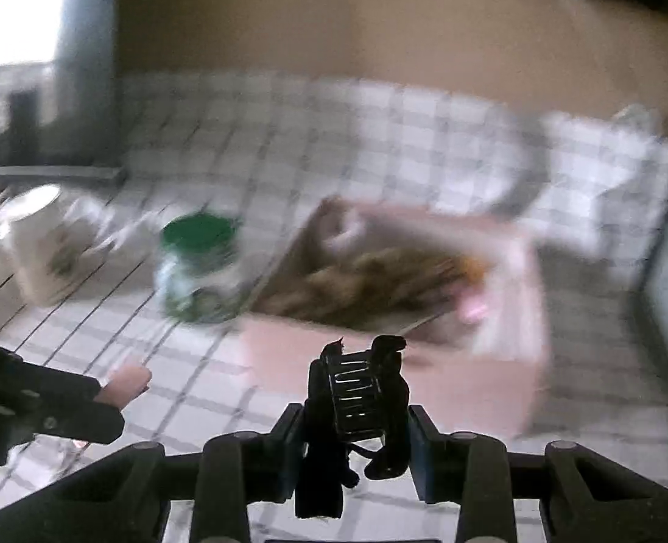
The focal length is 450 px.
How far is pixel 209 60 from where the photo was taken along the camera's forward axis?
0.465m

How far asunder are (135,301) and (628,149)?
52.8 cm

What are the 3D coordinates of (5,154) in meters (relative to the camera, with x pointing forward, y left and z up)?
(0.437, 0.407, 0.153)

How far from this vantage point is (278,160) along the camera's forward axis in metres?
0.485

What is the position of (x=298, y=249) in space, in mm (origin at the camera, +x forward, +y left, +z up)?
(376, 30, 18)

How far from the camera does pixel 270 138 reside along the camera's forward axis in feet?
1.591

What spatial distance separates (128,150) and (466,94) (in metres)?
0.402

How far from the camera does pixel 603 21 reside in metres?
0.325

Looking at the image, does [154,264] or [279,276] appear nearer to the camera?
[279,276]

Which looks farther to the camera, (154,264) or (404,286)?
(154,264)

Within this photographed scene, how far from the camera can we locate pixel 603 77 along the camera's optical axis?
353 millimetres

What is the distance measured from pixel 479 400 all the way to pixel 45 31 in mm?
557

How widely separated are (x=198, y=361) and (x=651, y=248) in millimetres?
472

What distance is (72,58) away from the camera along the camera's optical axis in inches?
14.93

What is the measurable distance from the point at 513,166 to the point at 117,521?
46.9 cm

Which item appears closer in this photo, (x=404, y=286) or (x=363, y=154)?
(x=404, y=286)

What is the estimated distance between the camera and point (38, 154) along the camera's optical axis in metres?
0.425

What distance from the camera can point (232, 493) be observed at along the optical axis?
68 mm

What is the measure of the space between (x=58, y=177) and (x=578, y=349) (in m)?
0.566

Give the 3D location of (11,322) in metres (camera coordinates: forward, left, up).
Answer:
(0.379, 0.337, -0.046)

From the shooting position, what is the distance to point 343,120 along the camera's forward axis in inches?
18.30
